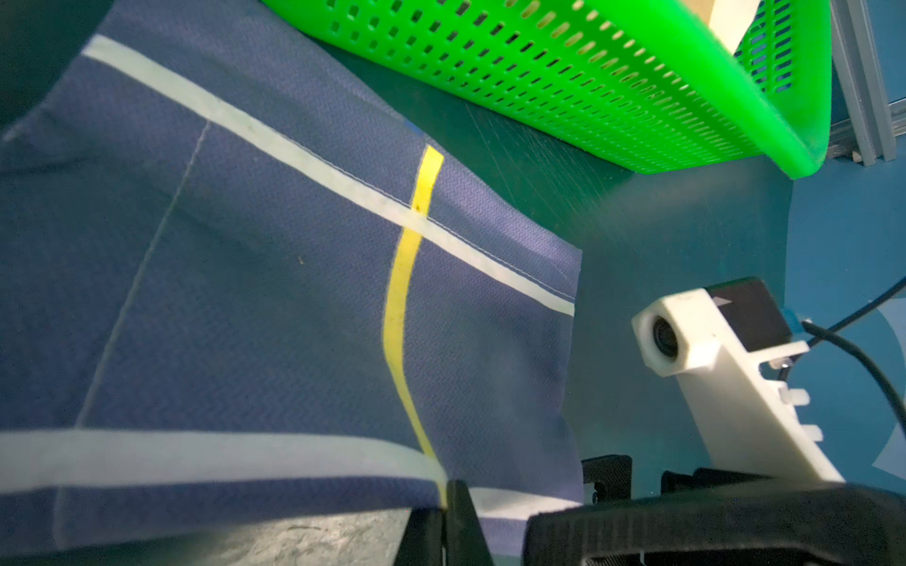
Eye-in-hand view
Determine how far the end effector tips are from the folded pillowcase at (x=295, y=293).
77 mm
